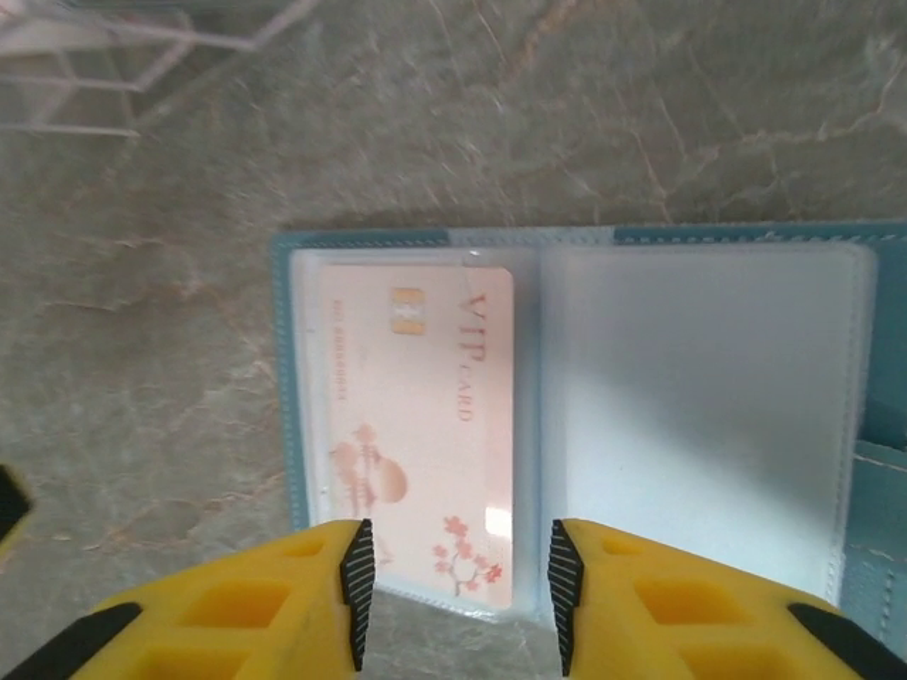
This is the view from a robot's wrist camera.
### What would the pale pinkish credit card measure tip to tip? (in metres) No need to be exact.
0.09 meters.

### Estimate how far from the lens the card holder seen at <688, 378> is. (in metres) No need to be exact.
0.12 meters.

